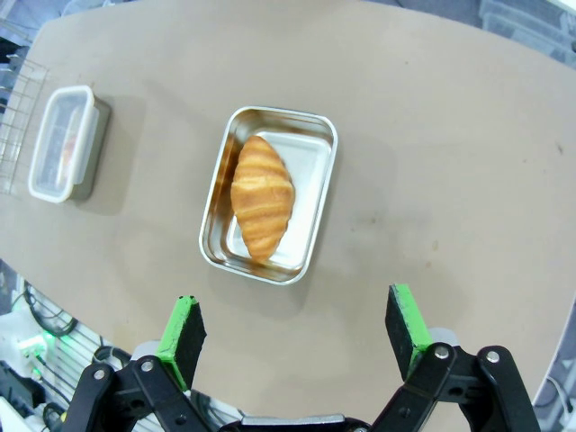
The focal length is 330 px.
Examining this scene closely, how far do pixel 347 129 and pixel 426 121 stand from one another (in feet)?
0.32

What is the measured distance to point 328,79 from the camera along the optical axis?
0.39 meters

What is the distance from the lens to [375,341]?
0.36m

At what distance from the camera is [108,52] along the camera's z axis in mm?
483

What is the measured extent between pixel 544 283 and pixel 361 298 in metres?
0.24

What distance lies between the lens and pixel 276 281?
0.35m

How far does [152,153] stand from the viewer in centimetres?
44.2

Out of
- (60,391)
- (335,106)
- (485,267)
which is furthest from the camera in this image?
(60,391)

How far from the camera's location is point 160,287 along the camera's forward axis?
0.43m

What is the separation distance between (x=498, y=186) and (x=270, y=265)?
0.29m

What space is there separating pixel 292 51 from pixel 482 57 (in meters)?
0.26

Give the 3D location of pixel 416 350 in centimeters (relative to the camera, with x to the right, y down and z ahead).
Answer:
(4.2, 4.2, 9.6)

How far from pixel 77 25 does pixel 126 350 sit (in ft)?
2.21

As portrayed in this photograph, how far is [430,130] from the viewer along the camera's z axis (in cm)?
35.7

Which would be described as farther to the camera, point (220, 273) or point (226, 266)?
point (220, 273)

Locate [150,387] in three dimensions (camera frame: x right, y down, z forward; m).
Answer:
(-0.041, 0.049, 0.083)

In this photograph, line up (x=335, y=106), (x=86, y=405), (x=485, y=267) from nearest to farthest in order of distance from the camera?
(x=86, y=405), (x=485, y=267), (x=335, y=106)

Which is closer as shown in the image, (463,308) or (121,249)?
(463,308)

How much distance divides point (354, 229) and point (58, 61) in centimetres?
69.3

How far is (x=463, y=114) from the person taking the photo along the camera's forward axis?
0.35 m

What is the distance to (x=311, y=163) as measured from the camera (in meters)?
0.39

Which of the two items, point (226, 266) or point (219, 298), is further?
point (219, 298)

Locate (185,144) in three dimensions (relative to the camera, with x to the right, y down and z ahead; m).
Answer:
(-0.141, -0.108, 0.429)
